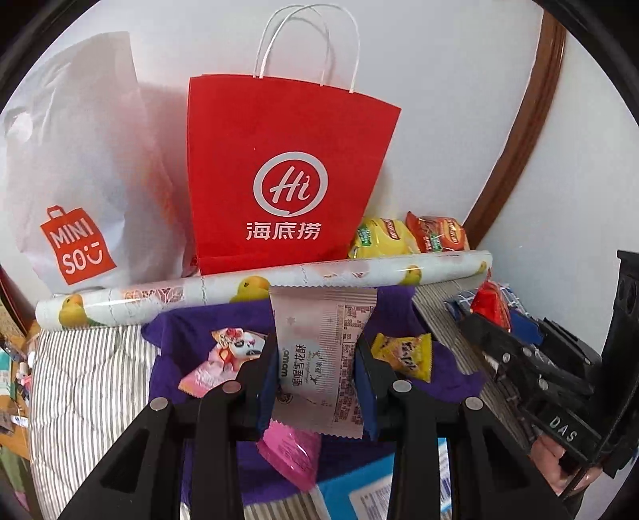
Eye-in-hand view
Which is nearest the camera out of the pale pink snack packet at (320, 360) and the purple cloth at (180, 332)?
The pale pink snack packet, I think.
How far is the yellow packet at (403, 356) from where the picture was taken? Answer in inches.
It's about 10.0 in away.
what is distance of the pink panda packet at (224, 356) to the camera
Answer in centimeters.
Around 21.0 cm.
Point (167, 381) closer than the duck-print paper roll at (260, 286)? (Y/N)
Y
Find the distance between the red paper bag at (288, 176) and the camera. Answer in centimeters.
Estimated at 24.9 cm.
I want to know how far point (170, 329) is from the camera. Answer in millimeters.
Somewhere near 228 mm.
